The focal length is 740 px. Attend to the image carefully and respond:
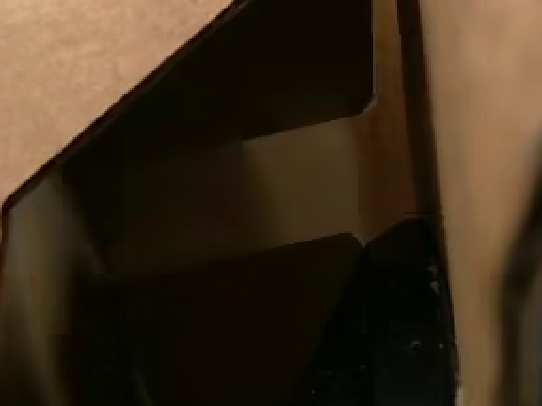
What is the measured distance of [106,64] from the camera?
0.058 m

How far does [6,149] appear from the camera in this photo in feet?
0.187

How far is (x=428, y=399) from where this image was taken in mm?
64

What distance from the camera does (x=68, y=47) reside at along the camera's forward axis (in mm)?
58

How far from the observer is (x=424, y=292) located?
0.072 metres

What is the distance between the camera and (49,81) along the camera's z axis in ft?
0.189

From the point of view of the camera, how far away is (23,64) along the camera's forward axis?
0.058 meters
